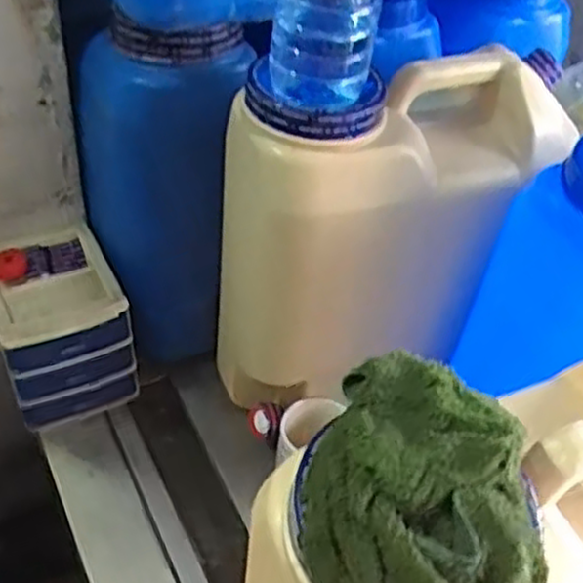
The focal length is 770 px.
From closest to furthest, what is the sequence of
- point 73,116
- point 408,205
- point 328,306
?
point 408,205 < point 328,306 < point 73,116

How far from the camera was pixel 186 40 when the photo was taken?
2.300 ft

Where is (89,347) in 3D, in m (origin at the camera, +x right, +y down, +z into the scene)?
(-0.224, 0.062, 0.842)

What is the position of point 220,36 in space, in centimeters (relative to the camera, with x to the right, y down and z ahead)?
(-6.6, -23.5, 71.0)

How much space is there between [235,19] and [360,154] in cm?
17.4

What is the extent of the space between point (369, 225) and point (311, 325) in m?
0.137

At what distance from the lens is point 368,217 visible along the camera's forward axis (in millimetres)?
680

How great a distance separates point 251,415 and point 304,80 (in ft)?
1.360

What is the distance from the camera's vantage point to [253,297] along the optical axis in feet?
2.518

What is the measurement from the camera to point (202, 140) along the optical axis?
2.497ft

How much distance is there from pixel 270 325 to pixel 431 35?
1.217 ft

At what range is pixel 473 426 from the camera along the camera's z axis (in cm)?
36.8

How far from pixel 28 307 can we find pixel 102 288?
81 millimetres

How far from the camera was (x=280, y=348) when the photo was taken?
79.4 cm

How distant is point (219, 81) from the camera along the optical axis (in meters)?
0.726

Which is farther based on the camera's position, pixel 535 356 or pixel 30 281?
pixel 30 281

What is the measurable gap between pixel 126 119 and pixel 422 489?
0.569 meters

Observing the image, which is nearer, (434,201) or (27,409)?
(434,201)

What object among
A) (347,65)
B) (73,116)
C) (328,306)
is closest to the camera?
(347,65)

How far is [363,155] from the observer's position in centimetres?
64.6

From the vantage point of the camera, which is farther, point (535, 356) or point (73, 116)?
point (73, 116)

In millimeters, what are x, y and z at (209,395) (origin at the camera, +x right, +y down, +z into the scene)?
(-99, 127, 925)

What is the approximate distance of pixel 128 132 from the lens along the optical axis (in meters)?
0.798
